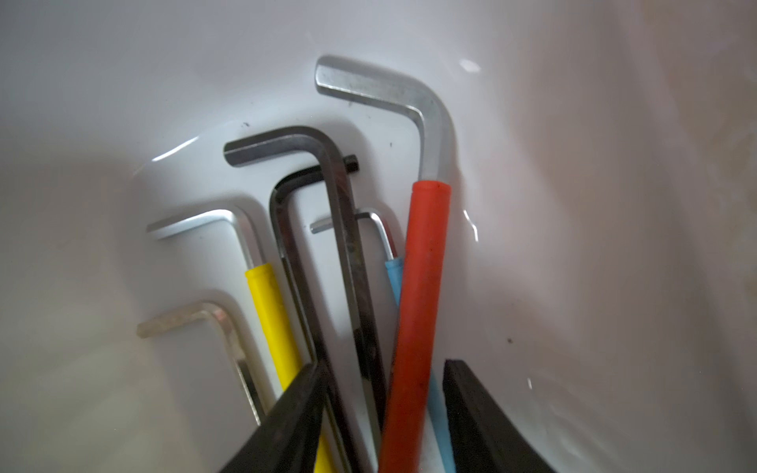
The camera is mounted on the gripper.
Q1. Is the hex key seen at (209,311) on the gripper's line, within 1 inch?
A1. no

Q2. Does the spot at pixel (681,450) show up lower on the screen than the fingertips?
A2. Yes.

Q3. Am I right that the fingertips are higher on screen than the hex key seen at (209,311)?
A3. No.

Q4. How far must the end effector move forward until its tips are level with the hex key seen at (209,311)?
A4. I'd say 17 millimeters.

